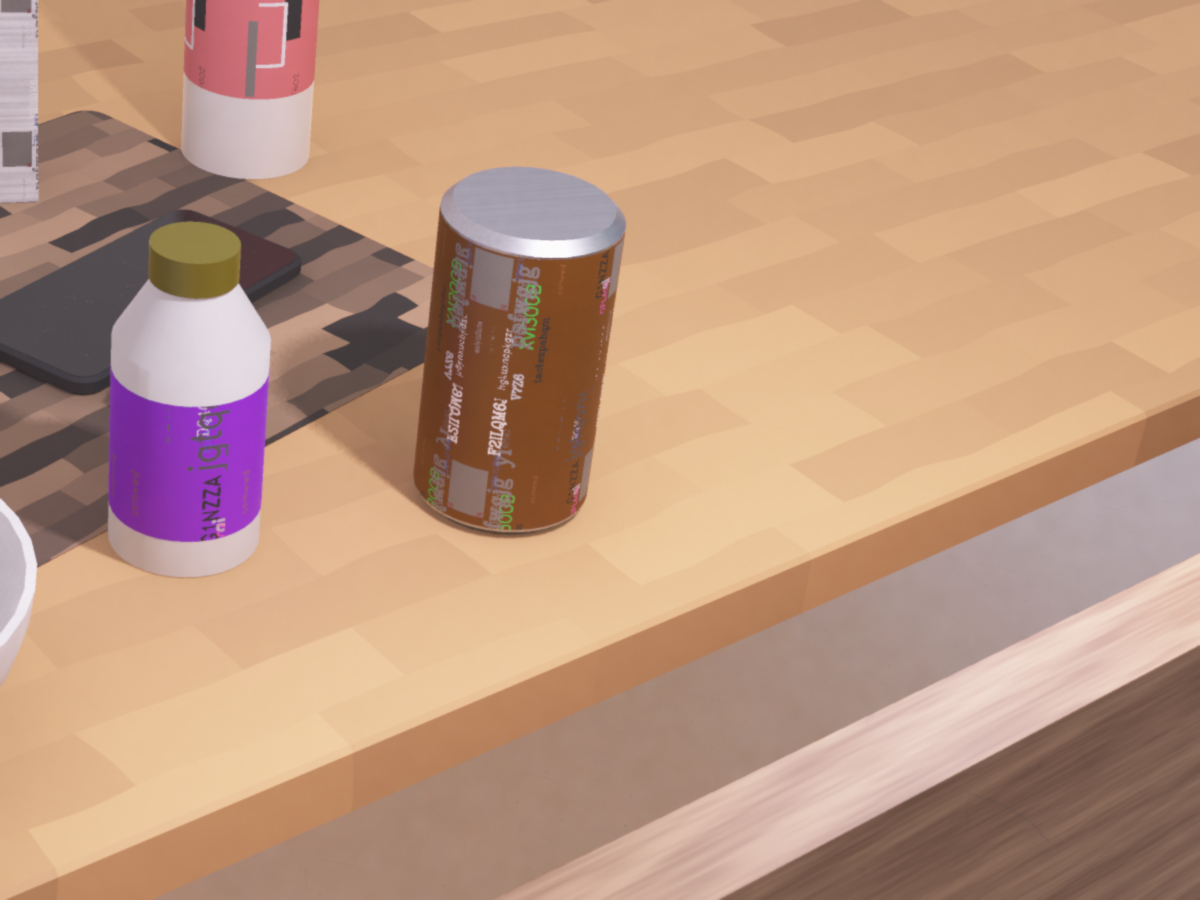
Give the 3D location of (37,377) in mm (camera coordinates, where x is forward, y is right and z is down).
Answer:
(913, -219, -28)

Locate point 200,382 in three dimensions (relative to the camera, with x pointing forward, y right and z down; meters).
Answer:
(0.776, -0.132, -0.022)

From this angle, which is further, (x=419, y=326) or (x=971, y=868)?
(x=419, y=326)

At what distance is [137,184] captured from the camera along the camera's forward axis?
1.066m

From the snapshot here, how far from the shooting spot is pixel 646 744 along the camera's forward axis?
2022mm

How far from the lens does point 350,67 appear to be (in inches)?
47.62

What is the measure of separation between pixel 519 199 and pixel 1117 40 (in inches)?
26.30

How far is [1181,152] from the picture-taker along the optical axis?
1.252 meters

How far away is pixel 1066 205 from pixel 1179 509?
135.4 centimetres

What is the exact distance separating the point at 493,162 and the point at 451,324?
0.323 metres

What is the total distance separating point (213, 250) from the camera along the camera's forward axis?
77.4 centimetres

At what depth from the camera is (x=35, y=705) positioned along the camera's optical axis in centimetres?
75.0

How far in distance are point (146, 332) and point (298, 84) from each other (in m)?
0.324

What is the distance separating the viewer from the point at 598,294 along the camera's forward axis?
0.821 metres

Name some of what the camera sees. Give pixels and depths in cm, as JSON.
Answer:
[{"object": "can", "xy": [516, 348], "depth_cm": 81.9}]

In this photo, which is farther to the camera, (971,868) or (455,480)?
(455,480)

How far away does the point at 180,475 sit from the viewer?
2.606 ft

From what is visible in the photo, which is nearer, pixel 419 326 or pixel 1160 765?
pixel 1160 765
